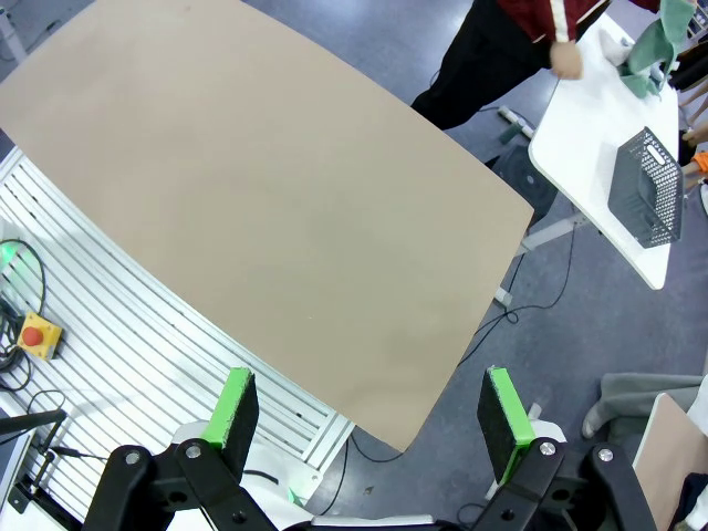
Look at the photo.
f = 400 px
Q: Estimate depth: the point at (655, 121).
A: 114.2 cm
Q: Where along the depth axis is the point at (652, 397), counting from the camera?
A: 137.8 cm
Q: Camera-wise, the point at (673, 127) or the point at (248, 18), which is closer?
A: the point at (248, 18)
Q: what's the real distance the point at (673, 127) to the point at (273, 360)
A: 169.6 cm
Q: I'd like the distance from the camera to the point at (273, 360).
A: 63.9 cm
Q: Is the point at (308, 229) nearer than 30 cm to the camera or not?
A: no
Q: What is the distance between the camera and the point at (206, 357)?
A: 74.0 cm
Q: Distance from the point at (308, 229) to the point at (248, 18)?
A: 54.3 cm
